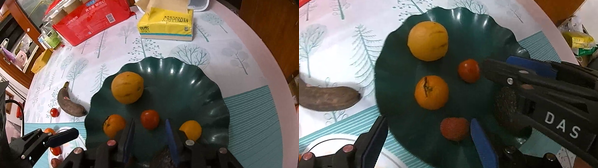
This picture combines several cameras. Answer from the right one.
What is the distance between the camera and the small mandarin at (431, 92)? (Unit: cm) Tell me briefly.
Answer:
Somewhere near 15.7 centimeters.
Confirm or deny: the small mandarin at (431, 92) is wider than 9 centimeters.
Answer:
nope
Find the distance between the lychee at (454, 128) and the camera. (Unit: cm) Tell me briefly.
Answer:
15.1 centimeters or so.
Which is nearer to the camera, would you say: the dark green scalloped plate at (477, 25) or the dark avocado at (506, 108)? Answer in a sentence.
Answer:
The dark avocado is in front.
